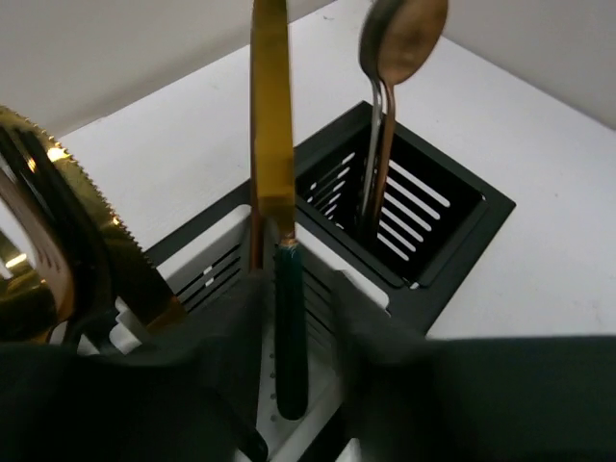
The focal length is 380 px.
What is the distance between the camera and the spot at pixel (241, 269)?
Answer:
That's 20.0 centimeters.
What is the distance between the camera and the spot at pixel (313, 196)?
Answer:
That's 21.9 centimeters.
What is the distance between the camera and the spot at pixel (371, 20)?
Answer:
That's 18.2 centimeters.
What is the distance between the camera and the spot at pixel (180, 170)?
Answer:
That's 33.9 centimeters.
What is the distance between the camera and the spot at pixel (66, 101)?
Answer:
That's 33.5 centimeters.
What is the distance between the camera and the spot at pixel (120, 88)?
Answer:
That's 37.2 centimeters.
